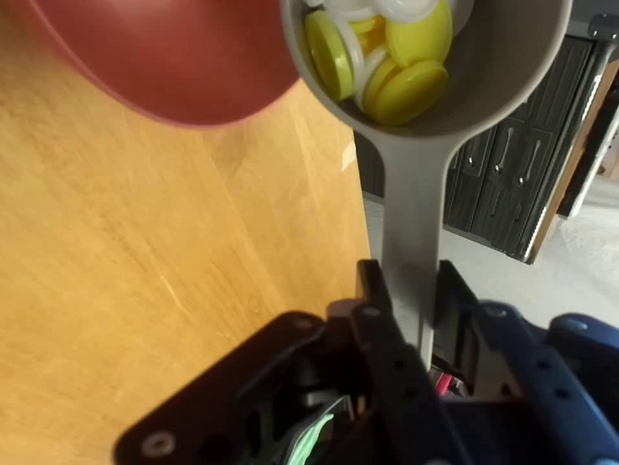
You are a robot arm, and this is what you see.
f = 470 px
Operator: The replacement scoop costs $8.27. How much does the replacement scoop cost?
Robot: The replacement scoop costs $8.27.
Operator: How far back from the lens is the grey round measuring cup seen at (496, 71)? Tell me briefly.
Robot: Depth: 158 mm.
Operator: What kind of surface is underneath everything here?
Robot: It is a light brown wooden surface, like a tabletop.
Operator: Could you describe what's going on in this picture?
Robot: A black gripper is holding the handle of a grey scoop-like cup that has yellow and white round pieces in it. A red rounded container sits nearby over a wooden surface. Off to the right, some dark equipment and a pale floor can be seen in the background.
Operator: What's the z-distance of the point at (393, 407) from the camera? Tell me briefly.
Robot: Estimated at 83 mm.
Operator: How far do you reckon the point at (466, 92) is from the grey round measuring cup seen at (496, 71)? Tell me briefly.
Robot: I get 12 mm.
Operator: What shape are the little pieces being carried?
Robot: They are round and flat, like small discs.
